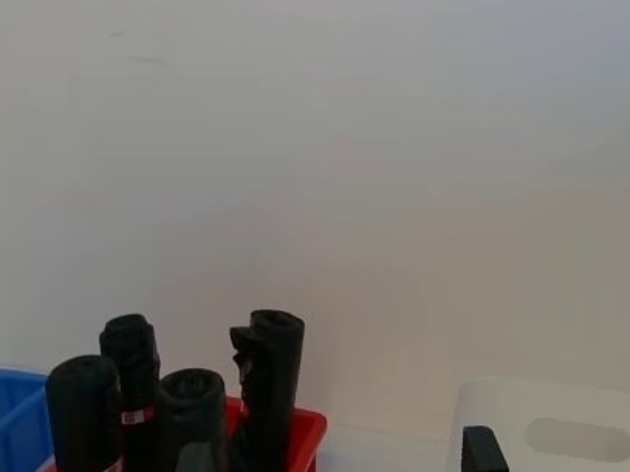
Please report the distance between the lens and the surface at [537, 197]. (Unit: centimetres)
about 49.8cm
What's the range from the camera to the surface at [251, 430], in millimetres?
about 459mm
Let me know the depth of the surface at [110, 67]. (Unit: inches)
about 22.9in
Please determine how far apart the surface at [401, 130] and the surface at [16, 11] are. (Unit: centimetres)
about 38.8cm
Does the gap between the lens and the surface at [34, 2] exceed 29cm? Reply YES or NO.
YES
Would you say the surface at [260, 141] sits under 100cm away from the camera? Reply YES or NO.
YES
